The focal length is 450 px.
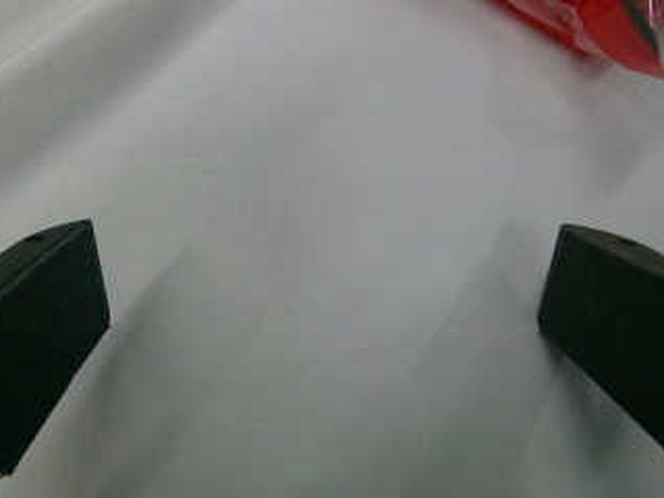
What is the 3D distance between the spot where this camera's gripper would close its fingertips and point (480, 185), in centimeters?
4.1

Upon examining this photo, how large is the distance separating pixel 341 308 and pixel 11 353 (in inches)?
2.56

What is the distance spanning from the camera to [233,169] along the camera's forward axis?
0.385 feet

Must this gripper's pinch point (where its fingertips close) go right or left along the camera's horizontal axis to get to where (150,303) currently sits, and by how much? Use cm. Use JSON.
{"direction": "left", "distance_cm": 4.3}

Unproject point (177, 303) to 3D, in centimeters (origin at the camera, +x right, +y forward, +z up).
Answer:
(-3.7, 10.4, -1.3)

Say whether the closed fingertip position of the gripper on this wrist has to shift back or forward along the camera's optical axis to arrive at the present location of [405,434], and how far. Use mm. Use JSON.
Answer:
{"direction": "back", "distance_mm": 18}

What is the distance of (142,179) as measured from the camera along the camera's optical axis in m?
0.116

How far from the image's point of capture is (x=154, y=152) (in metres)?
0.120

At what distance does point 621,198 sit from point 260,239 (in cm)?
8.8

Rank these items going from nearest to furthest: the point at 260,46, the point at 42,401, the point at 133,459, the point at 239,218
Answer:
the point at 42,401
the point at 133,459
the point at 239,218
the point at 260,46

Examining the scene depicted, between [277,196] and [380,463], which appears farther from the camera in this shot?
[277,196]

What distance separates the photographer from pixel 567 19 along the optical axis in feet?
0.397

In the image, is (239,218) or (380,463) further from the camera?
(239,218)

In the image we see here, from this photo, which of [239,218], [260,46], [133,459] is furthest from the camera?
[260,46]

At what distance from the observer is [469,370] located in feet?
0.324

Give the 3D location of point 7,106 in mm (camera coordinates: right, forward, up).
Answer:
(-97, 126, 43)

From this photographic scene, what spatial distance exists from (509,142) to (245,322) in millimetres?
81

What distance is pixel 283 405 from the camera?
96 millimetres

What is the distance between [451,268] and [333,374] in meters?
0.037

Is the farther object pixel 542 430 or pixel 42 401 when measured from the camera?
pixel 542 430

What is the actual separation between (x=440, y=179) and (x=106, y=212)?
86 millimetres

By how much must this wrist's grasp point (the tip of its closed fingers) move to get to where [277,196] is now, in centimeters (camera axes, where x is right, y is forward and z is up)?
(-1.4, 0.2, 1.6)

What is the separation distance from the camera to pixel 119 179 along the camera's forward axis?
11.7 cm

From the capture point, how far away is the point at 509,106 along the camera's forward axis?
12.4cm

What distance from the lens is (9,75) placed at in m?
0.130

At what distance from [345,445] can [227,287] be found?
0.044 m

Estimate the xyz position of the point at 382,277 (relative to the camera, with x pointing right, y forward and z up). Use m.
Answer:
(0.012, 0.106, -0.007)
